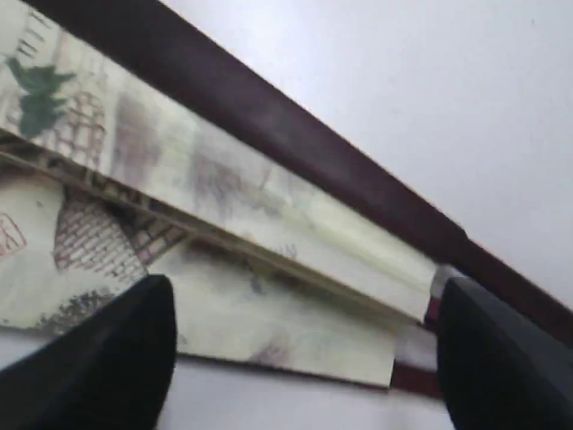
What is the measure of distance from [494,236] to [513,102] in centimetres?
5.4

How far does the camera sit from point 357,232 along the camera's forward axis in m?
0.19

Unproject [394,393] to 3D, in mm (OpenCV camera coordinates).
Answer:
(38, 62, 186)

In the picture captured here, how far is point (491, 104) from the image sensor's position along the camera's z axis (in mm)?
204

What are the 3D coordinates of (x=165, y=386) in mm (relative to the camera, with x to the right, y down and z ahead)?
(-25, 36, 114)

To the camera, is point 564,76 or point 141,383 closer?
point 141,383

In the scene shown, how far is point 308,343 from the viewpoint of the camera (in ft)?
0.61

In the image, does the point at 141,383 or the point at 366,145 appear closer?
the point at 141,383

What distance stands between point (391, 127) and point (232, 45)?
0.07m

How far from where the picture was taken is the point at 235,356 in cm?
18.4

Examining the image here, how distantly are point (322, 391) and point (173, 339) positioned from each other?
82mm

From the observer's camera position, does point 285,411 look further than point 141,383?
Yes

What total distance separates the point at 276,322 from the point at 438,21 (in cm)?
13.2

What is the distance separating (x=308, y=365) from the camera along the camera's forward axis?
0.18 m

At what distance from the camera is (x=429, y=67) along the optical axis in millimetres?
205

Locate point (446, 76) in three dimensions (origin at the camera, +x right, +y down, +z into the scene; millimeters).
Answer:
(62, -54, 205)

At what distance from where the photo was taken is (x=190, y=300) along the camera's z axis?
18.5cm

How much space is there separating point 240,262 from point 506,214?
100 millimetres

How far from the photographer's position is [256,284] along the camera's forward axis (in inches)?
7.40

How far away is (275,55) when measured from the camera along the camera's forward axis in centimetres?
20.1
